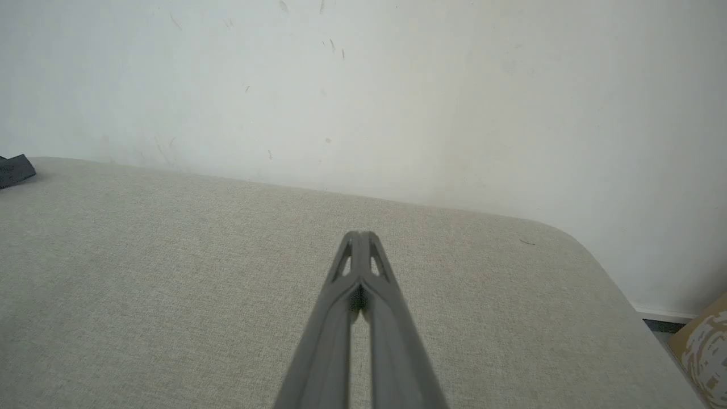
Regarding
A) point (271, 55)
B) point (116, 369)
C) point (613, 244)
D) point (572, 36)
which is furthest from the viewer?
point (613, 244)

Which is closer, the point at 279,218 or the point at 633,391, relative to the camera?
the point at 633,391

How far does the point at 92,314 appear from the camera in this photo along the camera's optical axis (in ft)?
0.760

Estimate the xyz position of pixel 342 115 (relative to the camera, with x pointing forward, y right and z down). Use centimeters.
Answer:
(51.3, -3.4, -16.0)

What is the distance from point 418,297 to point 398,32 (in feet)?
1.266

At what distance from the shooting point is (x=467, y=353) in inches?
9.32

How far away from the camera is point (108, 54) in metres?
0.517

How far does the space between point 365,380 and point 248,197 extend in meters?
0.308

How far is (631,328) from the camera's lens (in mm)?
289

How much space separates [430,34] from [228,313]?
0.453 metres

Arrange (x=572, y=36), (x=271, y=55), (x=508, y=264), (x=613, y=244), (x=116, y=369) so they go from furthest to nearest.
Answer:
(x=613, y=244), (x=271, y=55), (x=572, y=36), (x=508, y=264), (x=116, y=369)

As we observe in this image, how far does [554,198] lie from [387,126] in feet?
1.162

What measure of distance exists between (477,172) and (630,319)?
310 millimetres

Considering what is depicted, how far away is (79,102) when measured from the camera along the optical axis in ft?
1.923

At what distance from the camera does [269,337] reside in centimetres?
23.1

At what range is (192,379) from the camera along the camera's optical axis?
0.655 feet

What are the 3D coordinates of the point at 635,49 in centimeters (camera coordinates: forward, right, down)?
(38.7, 40.2, -22.6)

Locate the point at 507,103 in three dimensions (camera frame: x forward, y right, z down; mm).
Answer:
(458, 241, -164)

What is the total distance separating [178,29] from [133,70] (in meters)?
0.144

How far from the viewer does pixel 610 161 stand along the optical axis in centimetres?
48.0

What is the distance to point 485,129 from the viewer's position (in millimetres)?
487

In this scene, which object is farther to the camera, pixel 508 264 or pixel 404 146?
pixel 404 146
